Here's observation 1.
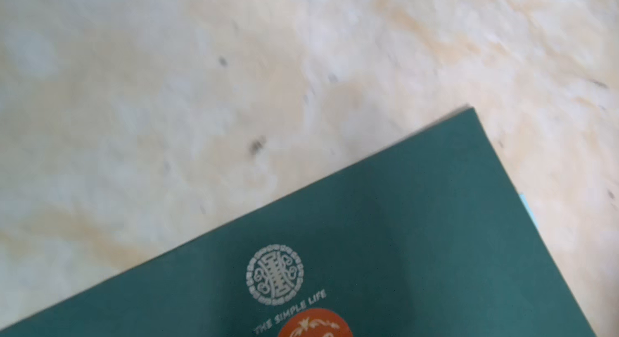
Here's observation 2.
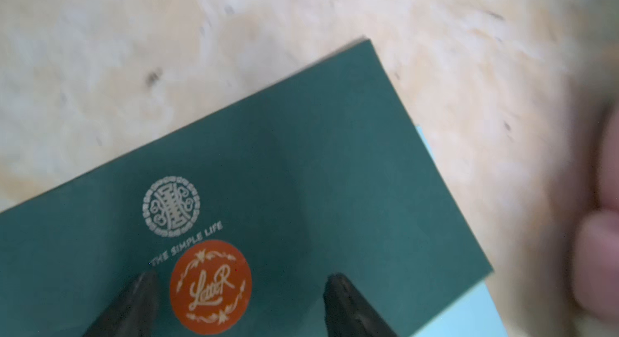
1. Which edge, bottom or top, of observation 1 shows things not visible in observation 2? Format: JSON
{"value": "top"}
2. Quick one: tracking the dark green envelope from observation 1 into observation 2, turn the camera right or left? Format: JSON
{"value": "left"}
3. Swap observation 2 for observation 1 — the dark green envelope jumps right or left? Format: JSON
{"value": "right"}
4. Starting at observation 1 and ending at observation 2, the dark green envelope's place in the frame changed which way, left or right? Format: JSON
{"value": "left"}
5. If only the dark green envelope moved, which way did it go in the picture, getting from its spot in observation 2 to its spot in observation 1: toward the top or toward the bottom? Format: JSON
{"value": "toward the bottom"}
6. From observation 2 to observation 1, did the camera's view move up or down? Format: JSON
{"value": "up"}
